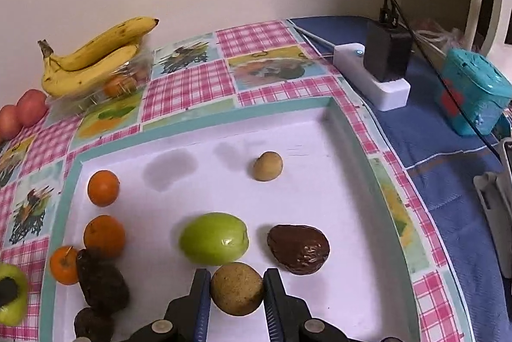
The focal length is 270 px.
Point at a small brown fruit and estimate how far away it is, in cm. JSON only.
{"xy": [268, 166], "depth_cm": 21.6}
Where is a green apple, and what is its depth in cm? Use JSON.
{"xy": [214, 238], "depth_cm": 17.5}
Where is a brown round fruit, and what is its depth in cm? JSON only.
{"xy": [236, 288], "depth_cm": 10.6}
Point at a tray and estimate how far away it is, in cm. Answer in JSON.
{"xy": [326, 309], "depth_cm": 16.8}
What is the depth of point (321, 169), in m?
0.22
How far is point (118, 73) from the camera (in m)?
0.33
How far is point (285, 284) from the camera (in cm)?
18.3
